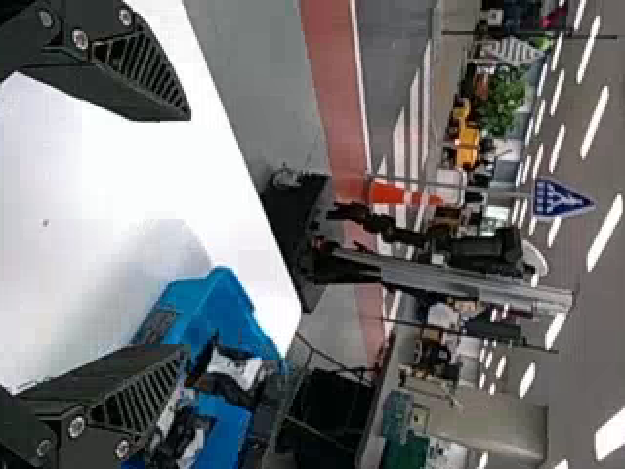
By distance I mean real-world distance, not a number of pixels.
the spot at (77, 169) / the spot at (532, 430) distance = 7.59m
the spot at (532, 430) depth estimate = 6.30m
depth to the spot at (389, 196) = 4.10m
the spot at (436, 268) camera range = 1.98m
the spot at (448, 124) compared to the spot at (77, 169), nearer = the spot at (77, 169)
